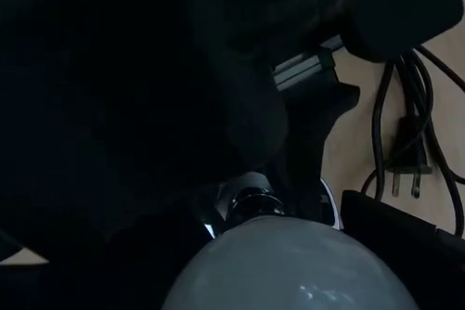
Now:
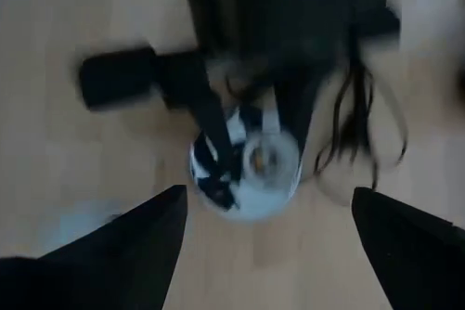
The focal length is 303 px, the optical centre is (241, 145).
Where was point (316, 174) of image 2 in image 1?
hidden
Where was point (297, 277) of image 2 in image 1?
out of view
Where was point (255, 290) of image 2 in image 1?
out of view
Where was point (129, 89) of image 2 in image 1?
moved
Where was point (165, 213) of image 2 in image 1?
on the gripper
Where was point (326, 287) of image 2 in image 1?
out of view
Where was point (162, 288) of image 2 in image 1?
on the gripper
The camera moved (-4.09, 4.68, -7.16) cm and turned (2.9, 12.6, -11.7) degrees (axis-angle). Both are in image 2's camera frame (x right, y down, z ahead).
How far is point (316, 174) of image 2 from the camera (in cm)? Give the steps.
Match in image 1: hidden, so can't triangulate
Estimated depth ≈ 28.0 cm
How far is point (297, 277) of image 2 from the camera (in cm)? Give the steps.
Match in image 1: out of view, so can't triangulate
Estimated depth ≈ 27.0 cm
